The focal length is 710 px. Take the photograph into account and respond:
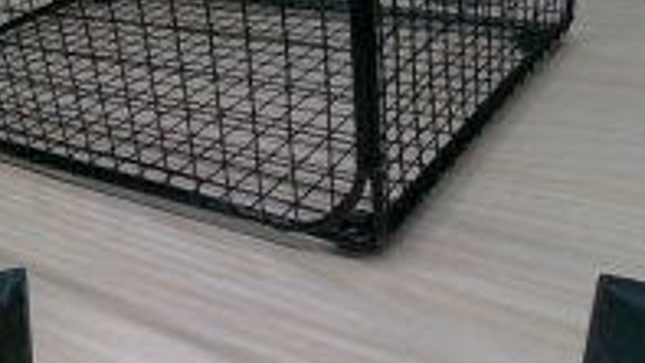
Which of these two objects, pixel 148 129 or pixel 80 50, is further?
pixel 80 50

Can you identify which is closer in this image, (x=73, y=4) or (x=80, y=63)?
(x=80, y=63)

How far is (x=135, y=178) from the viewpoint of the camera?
264mm

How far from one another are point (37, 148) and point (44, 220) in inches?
1.78

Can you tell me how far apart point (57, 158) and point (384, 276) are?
0.147 m

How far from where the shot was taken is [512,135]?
0.957ft

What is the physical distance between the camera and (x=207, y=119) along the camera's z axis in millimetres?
313

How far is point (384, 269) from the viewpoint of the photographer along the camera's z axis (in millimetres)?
223

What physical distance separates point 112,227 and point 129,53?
0.561 ft

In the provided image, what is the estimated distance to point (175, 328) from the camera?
8.01 inches

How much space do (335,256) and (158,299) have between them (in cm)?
5.8

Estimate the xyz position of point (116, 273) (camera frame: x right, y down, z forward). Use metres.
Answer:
(-0.068, 0.030, 0.228)

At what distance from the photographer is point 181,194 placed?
0.254 metres

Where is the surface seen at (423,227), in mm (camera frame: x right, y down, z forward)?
(33, 16, 241)

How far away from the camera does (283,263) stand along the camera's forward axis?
0.228 m

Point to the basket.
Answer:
[198,44]

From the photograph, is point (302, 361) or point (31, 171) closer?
point (302, 361)

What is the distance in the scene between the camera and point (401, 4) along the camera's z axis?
42.8cm
